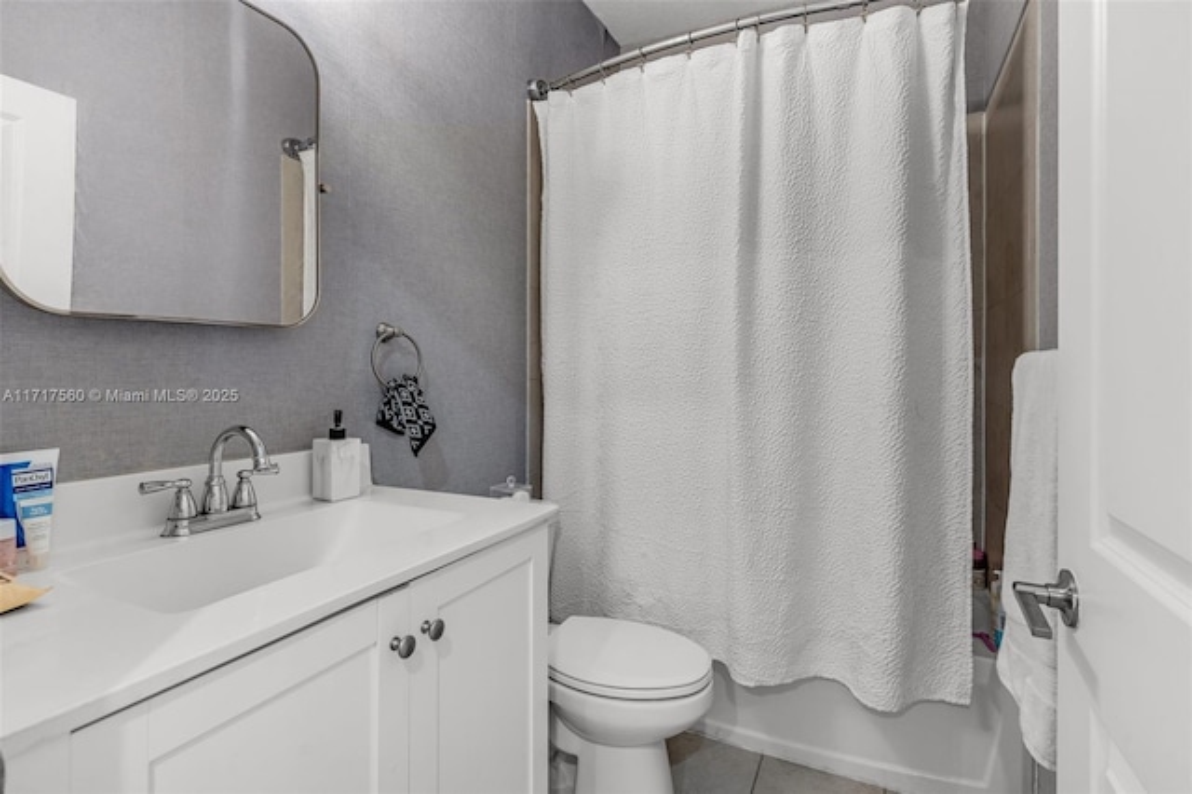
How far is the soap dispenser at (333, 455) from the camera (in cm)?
135.1
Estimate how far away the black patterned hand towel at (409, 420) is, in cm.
161.9
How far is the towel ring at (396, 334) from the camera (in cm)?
157.8
